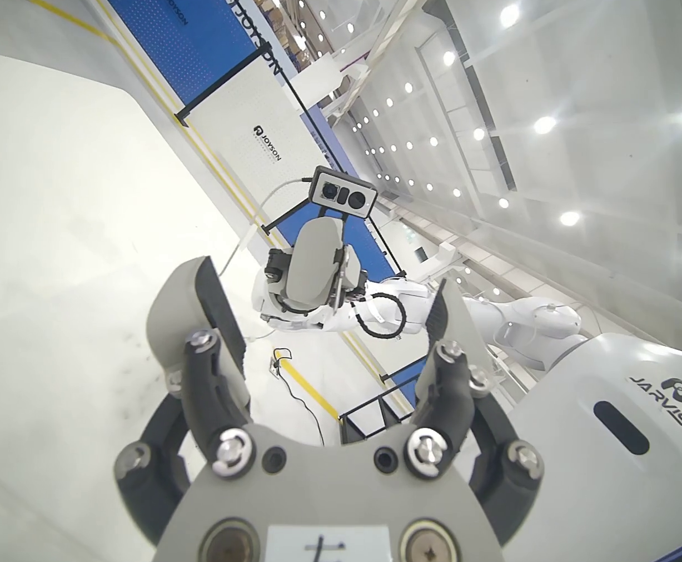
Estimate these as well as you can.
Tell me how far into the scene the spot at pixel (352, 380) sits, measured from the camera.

~323.3 centimetres

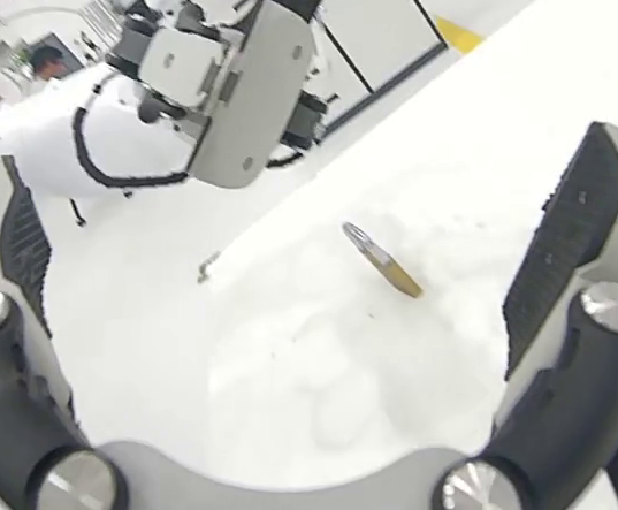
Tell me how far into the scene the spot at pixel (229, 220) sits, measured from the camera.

~246.8 centimetres

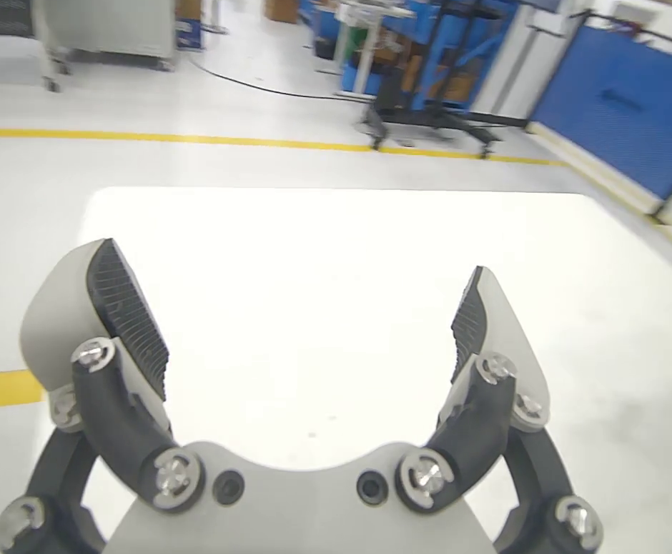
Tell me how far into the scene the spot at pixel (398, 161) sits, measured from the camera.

~237.7 centimetres

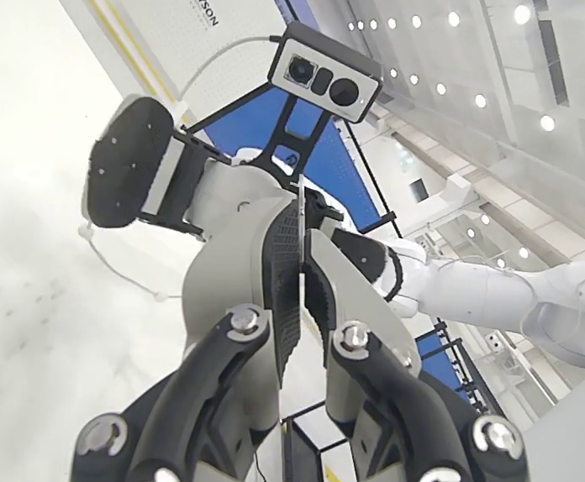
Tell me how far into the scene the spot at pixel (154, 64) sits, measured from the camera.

~296.4 centimetres

